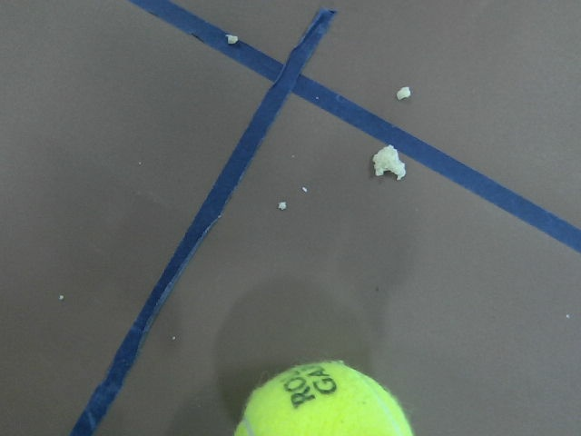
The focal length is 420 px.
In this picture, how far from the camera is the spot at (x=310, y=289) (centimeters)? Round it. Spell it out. twenty centimetres
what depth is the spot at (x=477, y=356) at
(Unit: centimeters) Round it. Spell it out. twenty centimetres
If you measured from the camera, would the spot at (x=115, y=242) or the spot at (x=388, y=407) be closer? the spot at (x=388, y=407)
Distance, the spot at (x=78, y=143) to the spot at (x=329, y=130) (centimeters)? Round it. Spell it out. twelve centimetres
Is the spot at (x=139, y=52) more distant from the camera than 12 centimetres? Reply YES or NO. YES
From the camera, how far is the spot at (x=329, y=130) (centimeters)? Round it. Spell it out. twenty centimetres
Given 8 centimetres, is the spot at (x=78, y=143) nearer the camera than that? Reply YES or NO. NO
